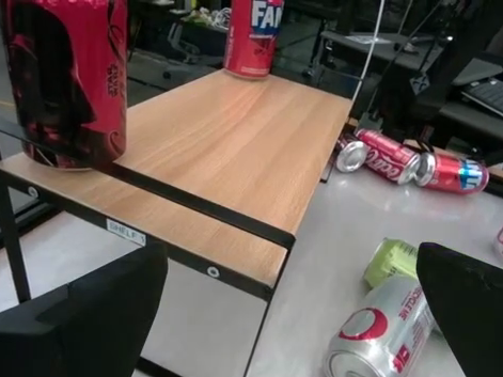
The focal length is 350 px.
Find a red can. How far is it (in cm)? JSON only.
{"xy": [253, 35], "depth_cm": 44.9}
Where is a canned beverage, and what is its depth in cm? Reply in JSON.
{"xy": [391, 158], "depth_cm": 62.7}
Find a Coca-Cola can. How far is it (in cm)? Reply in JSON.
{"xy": [377, 343], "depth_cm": 27.2}
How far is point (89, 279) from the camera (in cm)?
7.7
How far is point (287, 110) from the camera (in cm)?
41.7
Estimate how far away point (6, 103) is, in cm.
222.6
